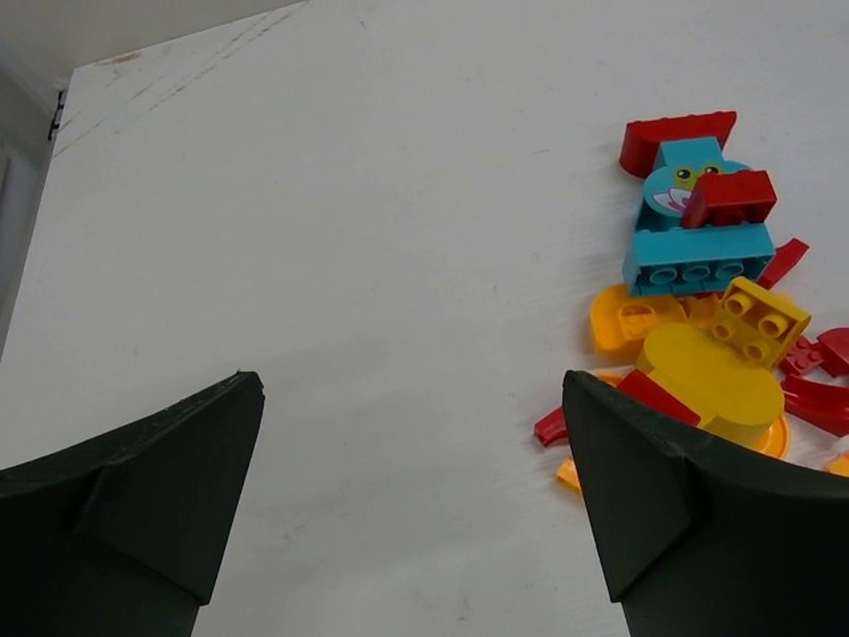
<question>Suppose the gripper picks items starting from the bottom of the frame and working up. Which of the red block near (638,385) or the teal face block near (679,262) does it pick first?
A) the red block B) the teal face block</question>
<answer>A</answer>
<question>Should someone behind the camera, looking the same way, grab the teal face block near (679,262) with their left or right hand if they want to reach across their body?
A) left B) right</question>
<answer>A</answer>
